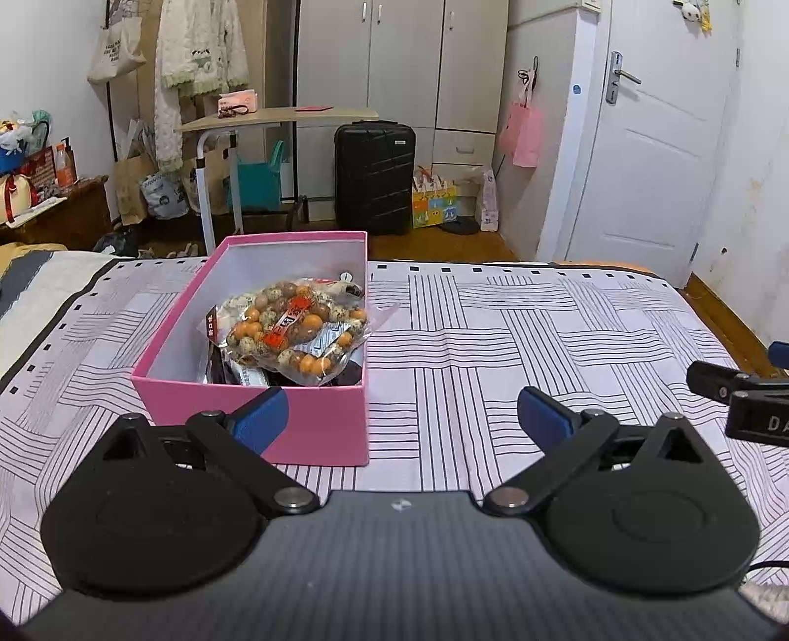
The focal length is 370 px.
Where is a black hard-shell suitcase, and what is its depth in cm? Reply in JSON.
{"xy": [375, 178], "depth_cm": 158.3}
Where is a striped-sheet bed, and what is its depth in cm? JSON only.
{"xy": [543, 336], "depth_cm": 48.5}
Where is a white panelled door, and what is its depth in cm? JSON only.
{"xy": [656, 163], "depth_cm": 122.3}
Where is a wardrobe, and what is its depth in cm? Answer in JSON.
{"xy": [405, 64], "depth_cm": 149.1}
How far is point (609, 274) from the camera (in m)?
0.650
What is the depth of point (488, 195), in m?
1.819
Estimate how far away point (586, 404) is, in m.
0.376
